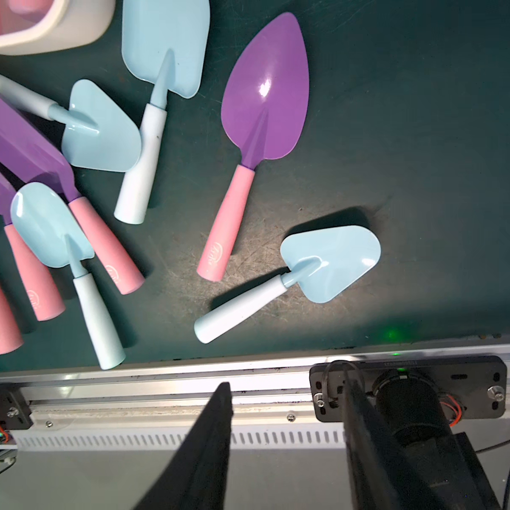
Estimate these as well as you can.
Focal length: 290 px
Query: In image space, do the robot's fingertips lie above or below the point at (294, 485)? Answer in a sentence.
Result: In the image, the robot's fingertips are above the point at (294, 485).
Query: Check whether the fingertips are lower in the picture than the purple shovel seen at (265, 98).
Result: Yes.
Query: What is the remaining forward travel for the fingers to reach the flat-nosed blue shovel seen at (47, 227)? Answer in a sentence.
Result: Counting only the direction the gripper points, the flat-nosed blue shovel seen at (47, 227) is ahead of the jaw tips by 0.209 m.
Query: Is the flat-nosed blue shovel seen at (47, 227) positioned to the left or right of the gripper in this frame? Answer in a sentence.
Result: To grasp the flat-nosed blue shovel seen at (47, 227), the jaws have to slide left.
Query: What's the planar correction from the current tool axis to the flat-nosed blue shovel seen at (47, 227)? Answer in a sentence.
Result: To line the gripper up with the flat-nosed blue shovel seen at (47, 227) in its own frame, it should move 0.247 m to the left and 0.034 m down.
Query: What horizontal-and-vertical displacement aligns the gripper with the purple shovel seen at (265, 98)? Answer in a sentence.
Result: Before approaching the purple shovel seen at (265, 98), the arm must first move 0.015 m to the left and 0.081 m up.
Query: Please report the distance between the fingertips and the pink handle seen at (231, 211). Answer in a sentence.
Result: Distance from the claw tips to the pink handle seen at (231, 211) is estimated at 0.186 m.
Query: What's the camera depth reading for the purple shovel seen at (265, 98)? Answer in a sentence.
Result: From the lens, the purple shovel seen at (265, 98) is about 0.240 m away.
